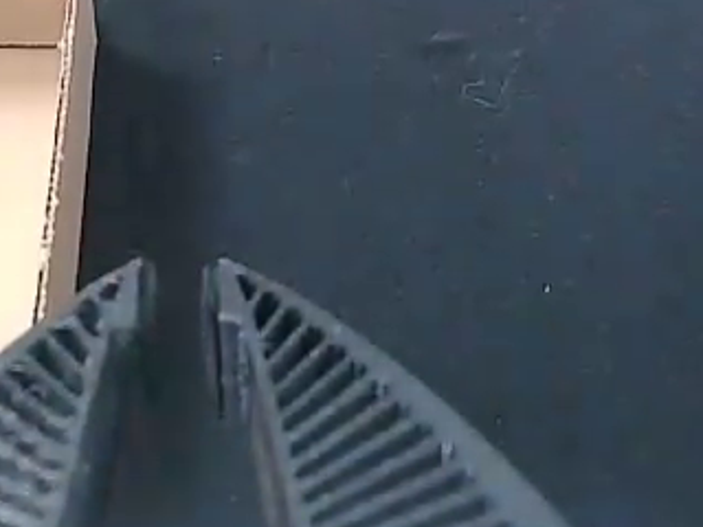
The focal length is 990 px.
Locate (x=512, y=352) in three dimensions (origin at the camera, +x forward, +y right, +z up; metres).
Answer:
(0.230, 0.036, -0.019)

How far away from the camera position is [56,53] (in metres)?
0.258

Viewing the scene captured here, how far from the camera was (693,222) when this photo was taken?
0.830ft

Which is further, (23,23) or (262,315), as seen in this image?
(23,23)

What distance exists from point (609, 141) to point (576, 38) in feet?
0.120

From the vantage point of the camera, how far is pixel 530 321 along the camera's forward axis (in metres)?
0.234

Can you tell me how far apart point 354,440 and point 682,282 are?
0.159 m

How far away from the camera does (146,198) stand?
0.789ft

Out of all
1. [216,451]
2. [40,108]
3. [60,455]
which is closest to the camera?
[60,455]

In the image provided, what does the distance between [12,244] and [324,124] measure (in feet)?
0.278

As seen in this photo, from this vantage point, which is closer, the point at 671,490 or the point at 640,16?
the point at 671,490

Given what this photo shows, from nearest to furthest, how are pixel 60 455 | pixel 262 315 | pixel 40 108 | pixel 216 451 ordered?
pixel 60 455 < pixel 262 315 < pixel 216 451 < pixel 40 108

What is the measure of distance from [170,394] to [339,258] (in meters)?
0.052

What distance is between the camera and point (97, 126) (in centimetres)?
25.0

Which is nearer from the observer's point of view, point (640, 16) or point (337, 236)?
point (337, 236)

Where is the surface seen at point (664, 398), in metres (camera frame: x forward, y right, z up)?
(0.228, 0.067, -0.029)

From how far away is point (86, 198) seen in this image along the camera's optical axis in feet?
0.784

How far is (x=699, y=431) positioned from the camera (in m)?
0.225

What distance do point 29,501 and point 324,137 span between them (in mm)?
172

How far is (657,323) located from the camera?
0.780 ft

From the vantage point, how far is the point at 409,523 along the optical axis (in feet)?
0.315

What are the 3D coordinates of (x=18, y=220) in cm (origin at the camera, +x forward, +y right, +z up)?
(23.1, -7.9, 1.0)

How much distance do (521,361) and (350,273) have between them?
0.043 metres
